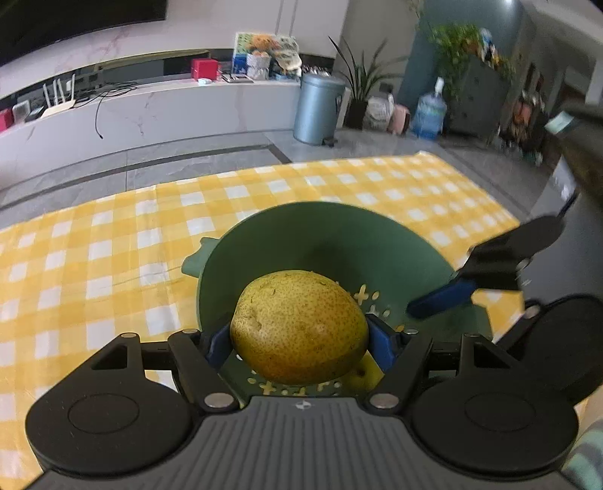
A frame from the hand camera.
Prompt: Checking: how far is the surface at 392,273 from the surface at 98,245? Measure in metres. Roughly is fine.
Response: They're about 0.32 metres apart.

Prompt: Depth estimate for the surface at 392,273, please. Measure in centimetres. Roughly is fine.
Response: The camera is 25 centimetres from the surface at 392,273.

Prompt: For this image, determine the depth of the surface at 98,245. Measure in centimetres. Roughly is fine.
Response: Maybe 26 centimetres.

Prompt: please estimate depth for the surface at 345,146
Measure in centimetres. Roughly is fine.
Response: Close to 165 centimetres.

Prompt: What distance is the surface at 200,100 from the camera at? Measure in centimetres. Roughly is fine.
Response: It's 126 centimetres away.

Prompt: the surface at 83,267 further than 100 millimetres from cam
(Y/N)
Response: Y

